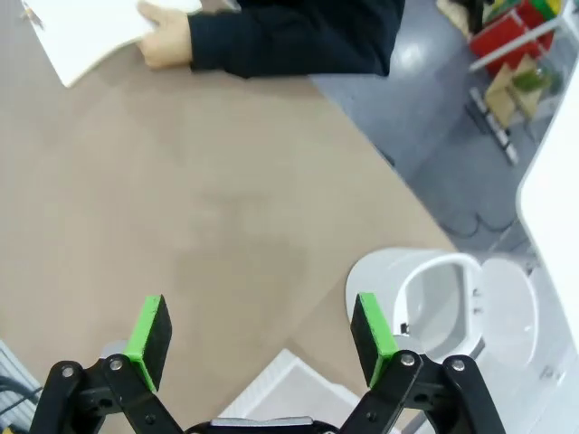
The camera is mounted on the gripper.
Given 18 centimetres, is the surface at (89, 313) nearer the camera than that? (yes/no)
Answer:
No
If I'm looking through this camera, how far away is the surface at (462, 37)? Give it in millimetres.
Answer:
Roughly 1540 millimetres
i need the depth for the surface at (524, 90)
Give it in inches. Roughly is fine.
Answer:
Roughly 47 inches
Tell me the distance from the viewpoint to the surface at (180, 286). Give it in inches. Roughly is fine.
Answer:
Roughly 15 inches
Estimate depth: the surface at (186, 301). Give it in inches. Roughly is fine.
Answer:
Roughly 16 inches
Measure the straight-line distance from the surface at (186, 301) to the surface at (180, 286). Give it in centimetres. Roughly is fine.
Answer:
Roughly 2 centimetres
